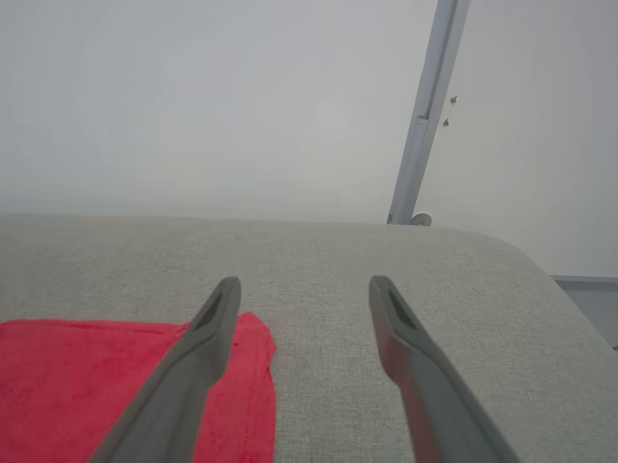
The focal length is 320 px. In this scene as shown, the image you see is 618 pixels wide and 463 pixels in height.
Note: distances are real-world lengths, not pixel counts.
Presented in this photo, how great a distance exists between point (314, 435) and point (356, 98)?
47.9cm

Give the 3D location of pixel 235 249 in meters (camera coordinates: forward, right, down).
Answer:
(0.364, -0.085, 0.021)

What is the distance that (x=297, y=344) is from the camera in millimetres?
262

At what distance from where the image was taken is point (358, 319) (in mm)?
289

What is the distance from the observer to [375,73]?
502mm

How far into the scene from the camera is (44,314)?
0.267 metres

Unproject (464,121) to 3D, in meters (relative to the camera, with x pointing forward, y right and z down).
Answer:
(0.560, 0.271, -0.193)

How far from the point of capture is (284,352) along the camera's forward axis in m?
0.255

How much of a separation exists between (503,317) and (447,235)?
0.149 meters

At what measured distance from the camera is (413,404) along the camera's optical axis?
0.234ft

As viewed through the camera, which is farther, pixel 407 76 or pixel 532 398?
pixel 407 76

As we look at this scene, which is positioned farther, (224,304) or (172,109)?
(172,109)

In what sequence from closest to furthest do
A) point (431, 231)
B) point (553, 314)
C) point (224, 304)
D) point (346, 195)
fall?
point (224, 304) → point (553, 314) → point (431, 231) → point (346, 195)

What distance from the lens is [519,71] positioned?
20.36 inches

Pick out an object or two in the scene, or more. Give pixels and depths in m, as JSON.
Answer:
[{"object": "metal pole", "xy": [427, 109], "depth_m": 0.550}]

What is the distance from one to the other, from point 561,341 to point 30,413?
0.422 meters

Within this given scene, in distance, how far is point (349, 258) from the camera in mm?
365

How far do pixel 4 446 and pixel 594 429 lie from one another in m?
0.388
